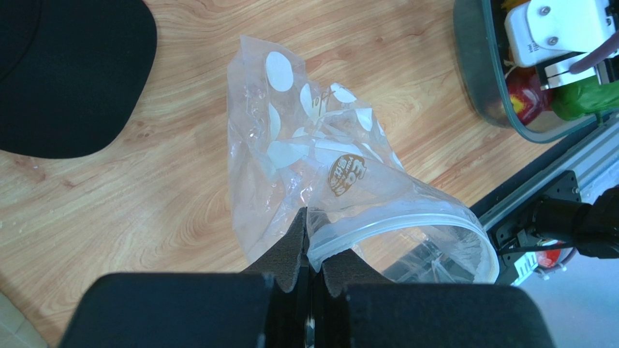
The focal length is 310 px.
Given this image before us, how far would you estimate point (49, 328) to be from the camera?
10.81 inches

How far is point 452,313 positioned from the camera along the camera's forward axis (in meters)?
0.031

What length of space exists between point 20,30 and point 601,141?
80.0cm

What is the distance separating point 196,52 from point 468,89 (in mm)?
337

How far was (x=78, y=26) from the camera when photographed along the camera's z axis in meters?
0.239

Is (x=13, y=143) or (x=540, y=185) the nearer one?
(x=13, y=143)

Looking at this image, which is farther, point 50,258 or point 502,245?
point 502,245

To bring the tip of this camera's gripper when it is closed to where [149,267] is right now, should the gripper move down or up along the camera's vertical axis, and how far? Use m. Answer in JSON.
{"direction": "down", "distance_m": 0.068}

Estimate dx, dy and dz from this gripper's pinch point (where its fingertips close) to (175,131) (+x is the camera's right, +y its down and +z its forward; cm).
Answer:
(-13.2, -6.2, 15.0)

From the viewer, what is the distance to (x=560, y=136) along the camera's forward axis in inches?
16.21

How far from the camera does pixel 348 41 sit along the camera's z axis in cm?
35.8

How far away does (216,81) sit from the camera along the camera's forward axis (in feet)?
1.015

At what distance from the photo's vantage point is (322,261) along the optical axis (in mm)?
86

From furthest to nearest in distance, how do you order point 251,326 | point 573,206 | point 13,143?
point 573,206, point 13,143, point 251,326

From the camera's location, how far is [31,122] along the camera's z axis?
0.242m

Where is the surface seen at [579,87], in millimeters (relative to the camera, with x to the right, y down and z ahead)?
(286, -96, 335)

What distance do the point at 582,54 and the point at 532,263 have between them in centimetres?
42.6

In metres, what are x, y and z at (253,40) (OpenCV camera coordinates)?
(-0.061, -0.139, 0.317)

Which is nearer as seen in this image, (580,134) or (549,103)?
(549,103)

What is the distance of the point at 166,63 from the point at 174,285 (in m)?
0.311

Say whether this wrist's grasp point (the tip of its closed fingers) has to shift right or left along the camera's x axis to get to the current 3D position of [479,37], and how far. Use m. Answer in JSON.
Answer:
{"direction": "right", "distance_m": 0.188}

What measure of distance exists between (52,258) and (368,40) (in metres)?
0.386

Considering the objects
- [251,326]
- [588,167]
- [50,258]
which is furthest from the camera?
[588,167]

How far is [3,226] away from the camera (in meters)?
0.257

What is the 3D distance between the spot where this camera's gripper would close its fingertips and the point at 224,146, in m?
0.197

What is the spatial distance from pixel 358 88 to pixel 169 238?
262 millimetres

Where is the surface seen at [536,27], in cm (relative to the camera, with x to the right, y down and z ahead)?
(14.6, -9.9, 20.4)
